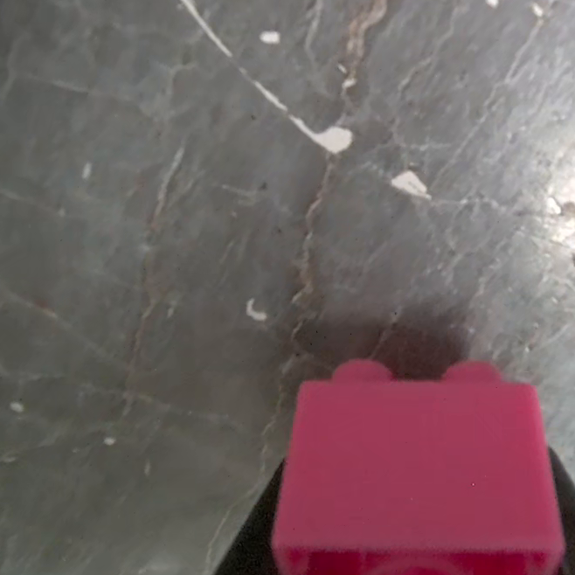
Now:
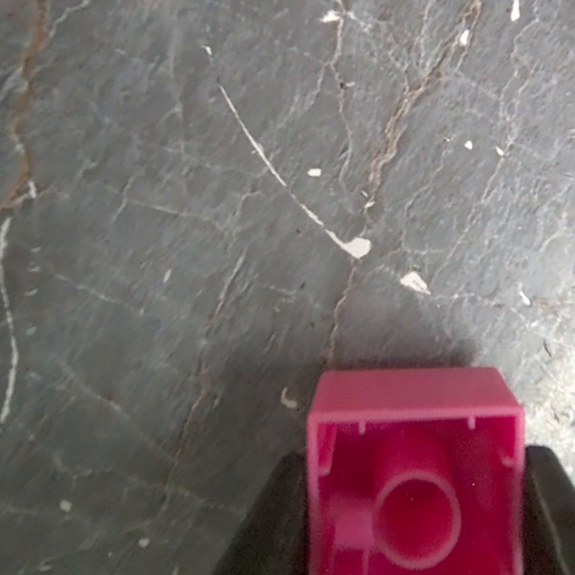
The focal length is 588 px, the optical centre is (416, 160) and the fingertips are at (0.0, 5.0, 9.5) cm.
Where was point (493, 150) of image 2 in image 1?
[527, 8]
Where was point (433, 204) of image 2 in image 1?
[438, 83]
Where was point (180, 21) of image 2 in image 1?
out of view
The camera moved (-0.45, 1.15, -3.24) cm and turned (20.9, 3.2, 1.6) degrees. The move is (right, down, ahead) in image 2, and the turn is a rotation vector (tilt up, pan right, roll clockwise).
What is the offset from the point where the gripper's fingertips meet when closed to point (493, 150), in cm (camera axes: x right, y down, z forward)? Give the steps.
Same point in image 1: (527, 8)
Lens distortion: small
Without the rotation = (527, 8) rotated by (-20.9, -3.2, -1.6) degrees = (489, 224)
Shift in y = 224 - 150 = 74 px
Pixels from centre = 224 - 160 = 64 px
Depth = (focal length * move down - pixels from centre * move ahead) / shift = (588 * 1.15 - 64 * (-3.24)) / 74 = (676.2 - (-207.36)) / 74 = 883.56 / 74 = 11.9 cm
Right of the camera = (x - centre x) * depth / focal length = (493 - 416) * 11.9 / 588 = 1.6 cm
Down from the camera = (y - centre y) * depth / focal length = (150 - 160) * 11.9 / 588 = -0.2 cm
From the fingertips = (right, down, depth) - fingertips = (1.6, -0.2, 11.9) - (0.0, 5.0, 9.5) = (1.6, -5.2, 2.4) cm
Between the fingers? no
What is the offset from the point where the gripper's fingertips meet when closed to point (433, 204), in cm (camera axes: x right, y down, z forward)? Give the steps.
Same point in image 1: (438, 83)
Lens distortion: small, but non-square pixels can throw off triangulation
Depth ≈ 10.9 cm
Right of the camera = (x - centre x) * depth / focal length = (433 - 416) * 10.9 / 588 = 0.3 cm
Down from the camera = (y - centre y) * depth / focal length = (204 - 160) * 10.9 / 588 = 0.8 cm
From the fingertips = (right, down, depth) - fingertips = (0.3, 0.8, 10.9) - (0.0, 5.0, 9.5) = (0.3, -4.2, 1.4) cm
Between the fingers? no
